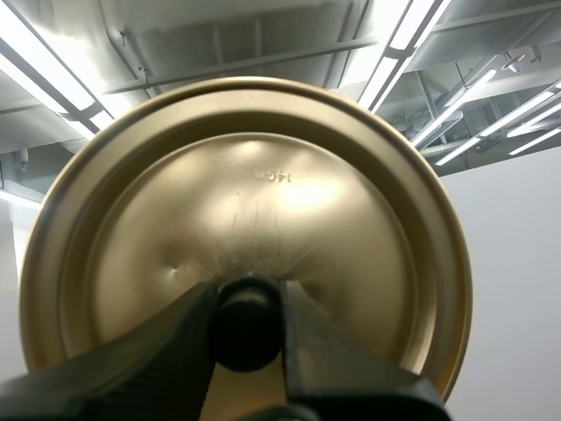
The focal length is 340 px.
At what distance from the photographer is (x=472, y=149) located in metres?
4.724

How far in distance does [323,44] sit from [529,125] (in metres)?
3.086

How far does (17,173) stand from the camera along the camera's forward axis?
9.769ft

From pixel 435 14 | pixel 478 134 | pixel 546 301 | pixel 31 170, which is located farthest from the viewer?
pixel 478 134

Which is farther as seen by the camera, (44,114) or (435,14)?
(44,114)

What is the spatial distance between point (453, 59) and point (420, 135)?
4.901ft

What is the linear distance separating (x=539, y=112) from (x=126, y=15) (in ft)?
12.908

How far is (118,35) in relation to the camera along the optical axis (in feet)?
5.779

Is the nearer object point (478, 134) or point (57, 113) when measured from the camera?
point (57, 113)

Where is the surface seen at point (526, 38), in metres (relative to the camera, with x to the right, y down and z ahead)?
(1.684, -1.207, 2.374)

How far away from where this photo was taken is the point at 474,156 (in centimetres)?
469.5

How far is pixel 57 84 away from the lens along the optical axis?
173.4 cm

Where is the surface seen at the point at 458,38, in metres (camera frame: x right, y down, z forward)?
(1.128, -1.125, 2.212)

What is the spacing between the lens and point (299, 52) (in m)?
2.131

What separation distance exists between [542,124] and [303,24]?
11.021 feet

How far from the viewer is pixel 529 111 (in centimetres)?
364.8

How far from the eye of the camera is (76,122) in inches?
80.25

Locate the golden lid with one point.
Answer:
(253,211)
